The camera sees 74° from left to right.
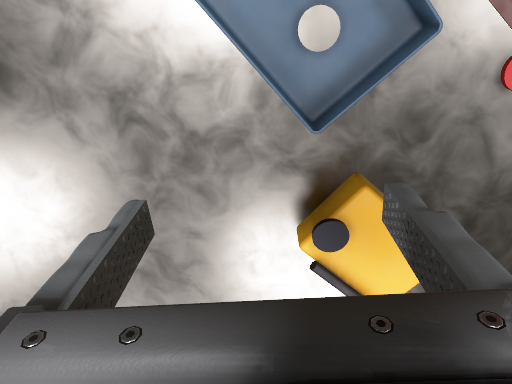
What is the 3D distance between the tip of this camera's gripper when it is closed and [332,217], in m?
0.31

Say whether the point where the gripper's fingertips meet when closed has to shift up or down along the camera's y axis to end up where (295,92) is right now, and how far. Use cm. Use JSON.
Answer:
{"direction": "up", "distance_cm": 13.7}

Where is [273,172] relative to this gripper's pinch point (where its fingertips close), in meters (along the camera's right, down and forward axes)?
(0.021, -0.037, 0.332)

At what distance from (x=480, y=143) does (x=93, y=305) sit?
520 mm

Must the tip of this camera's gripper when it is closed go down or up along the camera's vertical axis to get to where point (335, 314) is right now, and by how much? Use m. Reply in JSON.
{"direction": "down", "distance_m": 0.017}

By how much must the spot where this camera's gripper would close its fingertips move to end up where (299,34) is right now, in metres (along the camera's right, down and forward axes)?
(0.048, -0.196, 0.242)

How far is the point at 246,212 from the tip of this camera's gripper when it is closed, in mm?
363

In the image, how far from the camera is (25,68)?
442mm

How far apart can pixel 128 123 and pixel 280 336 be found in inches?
18.07

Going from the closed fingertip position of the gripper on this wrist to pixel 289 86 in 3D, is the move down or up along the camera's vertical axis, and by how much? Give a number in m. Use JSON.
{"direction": "up", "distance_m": 0.144}

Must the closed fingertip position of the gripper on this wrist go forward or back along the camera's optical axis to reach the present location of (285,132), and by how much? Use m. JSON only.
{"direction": "forward", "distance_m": 0.307}

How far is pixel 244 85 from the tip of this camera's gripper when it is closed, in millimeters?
318

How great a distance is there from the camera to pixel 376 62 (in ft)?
1.39

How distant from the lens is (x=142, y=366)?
0.06 meters

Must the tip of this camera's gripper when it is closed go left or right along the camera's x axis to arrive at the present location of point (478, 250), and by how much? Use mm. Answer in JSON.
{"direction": "right", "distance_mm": 64}

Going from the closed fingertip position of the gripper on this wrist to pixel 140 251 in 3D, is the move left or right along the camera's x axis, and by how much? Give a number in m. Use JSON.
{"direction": "left", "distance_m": 0.055}

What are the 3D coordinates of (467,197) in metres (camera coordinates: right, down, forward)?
(0.313, 0.008, 0.505)

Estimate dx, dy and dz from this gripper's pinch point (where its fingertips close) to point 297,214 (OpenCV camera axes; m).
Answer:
(0.060, 0.026, 0.361)

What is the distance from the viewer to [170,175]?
50.2 cm

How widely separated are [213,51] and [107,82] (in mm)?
147
